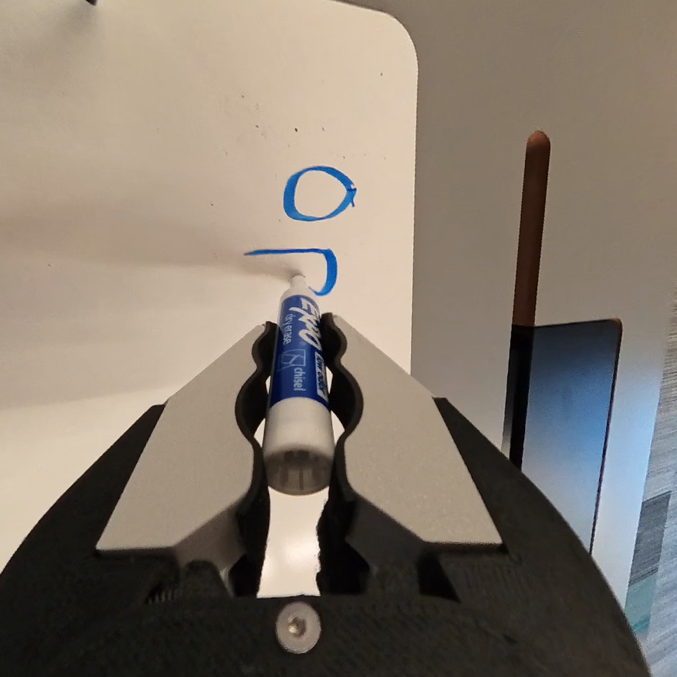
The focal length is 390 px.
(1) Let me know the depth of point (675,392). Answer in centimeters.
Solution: Estimated at 186.2 centimeters.
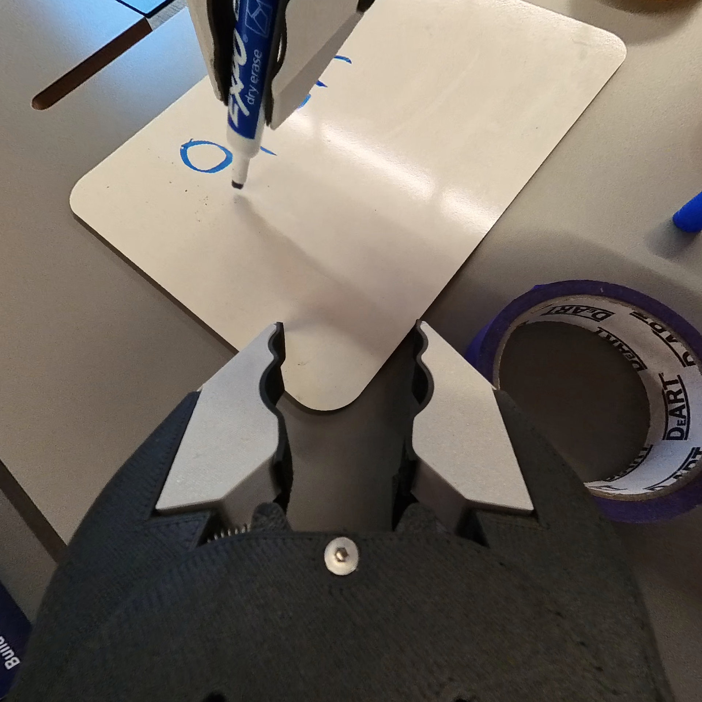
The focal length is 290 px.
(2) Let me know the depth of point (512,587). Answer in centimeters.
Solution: Estimated at 4.6 centimeters.
